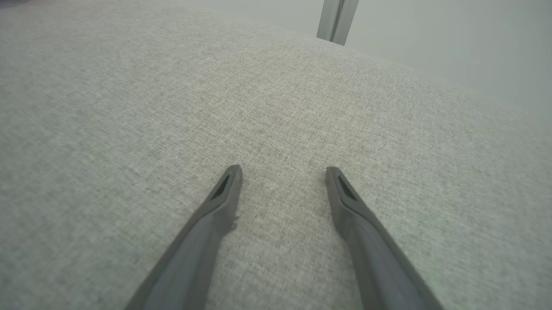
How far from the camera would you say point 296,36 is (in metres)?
0.234

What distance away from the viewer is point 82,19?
0.207 metres

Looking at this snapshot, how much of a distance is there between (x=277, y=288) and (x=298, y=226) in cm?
2.3

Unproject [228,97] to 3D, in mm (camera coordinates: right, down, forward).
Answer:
(-30, -36, 134)

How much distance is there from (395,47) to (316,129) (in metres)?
0.511

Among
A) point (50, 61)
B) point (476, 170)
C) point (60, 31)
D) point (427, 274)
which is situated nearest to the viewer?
point (427, 274)

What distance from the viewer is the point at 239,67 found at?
0.160m

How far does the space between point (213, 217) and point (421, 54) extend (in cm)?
59.3

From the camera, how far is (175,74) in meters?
0.147

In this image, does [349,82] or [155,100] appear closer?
[155,100]

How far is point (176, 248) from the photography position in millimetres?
64

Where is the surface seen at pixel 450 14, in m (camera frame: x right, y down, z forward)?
(0.354, -0.283, 0.417)

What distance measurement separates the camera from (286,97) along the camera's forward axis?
0.142 m

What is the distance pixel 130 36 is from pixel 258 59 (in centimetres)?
11.9

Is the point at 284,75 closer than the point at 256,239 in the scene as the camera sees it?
No

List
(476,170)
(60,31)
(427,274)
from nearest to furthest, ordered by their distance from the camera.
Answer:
(427,274) → (476,170) → (60,31)

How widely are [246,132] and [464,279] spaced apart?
11.2cm

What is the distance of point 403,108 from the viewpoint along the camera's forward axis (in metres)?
0.153

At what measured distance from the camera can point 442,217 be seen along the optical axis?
9.5 centimetres

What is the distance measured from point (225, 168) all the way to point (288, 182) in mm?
30

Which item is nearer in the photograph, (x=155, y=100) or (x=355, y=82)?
(x=155, y=100)

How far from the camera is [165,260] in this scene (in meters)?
0.061

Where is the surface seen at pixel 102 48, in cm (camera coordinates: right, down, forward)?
(-13.8, -8.4, 16.5)
